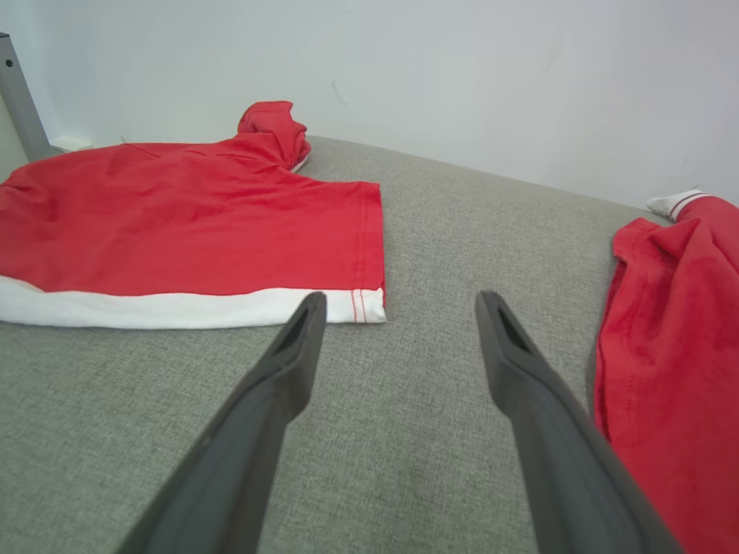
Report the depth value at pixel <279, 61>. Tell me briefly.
The range from the camera to pixel <279, 61> is 22.2 inches.

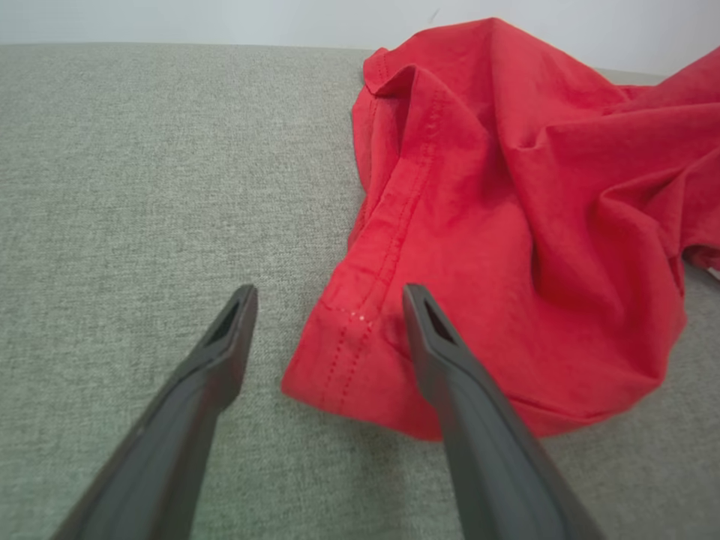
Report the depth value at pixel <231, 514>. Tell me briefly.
The range from the camera to pixel <231, 514> is 3.9 inches.

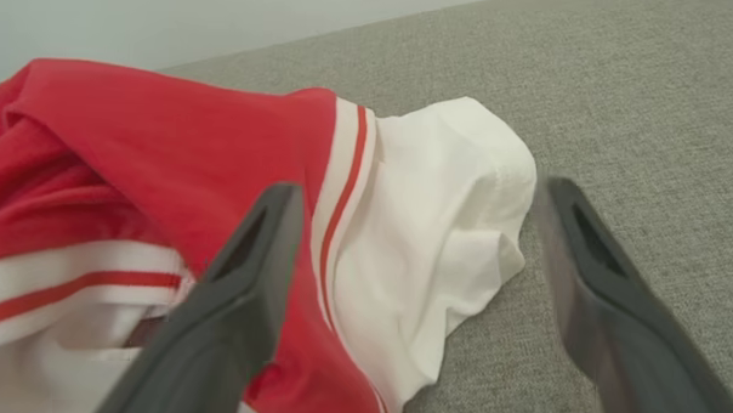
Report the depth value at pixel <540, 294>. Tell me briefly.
The range from the camera to pixel <540, 294> is 7.4 inches.

